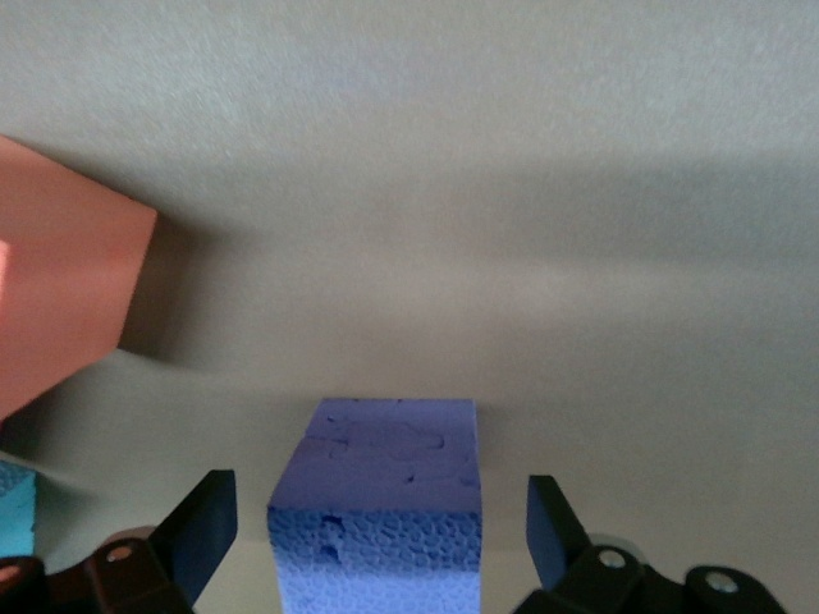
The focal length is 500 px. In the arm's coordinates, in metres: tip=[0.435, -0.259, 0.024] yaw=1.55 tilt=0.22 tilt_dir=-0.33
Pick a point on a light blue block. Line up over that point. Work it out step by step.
Light blue block: at (21, 489)
Going straight down, the gripper lands at: (382, 500)
Error right in the image ≈ -0.157 m
Error up in the image ≈ -0.020 m (measured parallel to the ground, though from here the point appears above the landing spot)
Image right, in the arm's axes = (cos(yaw), sin(yaw)) = (cos(1.55), sin(1.55)) = (0.021, 1.000)
Image up, in the arm's axes = (-sin(yaw), cos(yaw)) = (-1.000, 0.021)
Move = error right × image right + error up × image up = -0.157 × (0.021, 1.000) + (-0.020) × (-1.000, 0.021) = (0.017, -0.157) m
Target = tip + move = (0.435, -0.259) + (0.017, -0.157) = (0.452, -0.416) m
Length of the move = √(0.017² + (-0.157)²) = 0.158 m
Lined up already (within 0.02 m)? 0.158 ≥ 0.02, so no
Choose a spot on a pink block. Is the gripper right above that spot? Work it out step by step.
Pink block: at (74, 237)
Going straight down, the gripper lands at: (382, 500)
Error right in the image ≈ -0.079 m
Error up in the image ≈ 0.090 m
Image right, in the arm's axes = (cos(yaw), sin(yaw)) = (cos(1.55), sin(1.55)) = (0.021, 1.000)
Image up, in the arm's axes = (-sin(yaw), cos(yaw)) = (-1.000, 0.021)
Move = error right × image right + error up × image up = -0.079 × (0.021, 1.000) + 0.090 × (-1.000, 0.021) = (-0.092, -0.077) m
Target = tip + move = (0.435, -0.259) + (-0.092, -0.077) = (0.343, -0.336) m
Length of the move = √((-0.092)² + (-0.077)²) = 0.120 m
Lined up (within 0.02 m)? 0.120 ≥ 0.02, so no
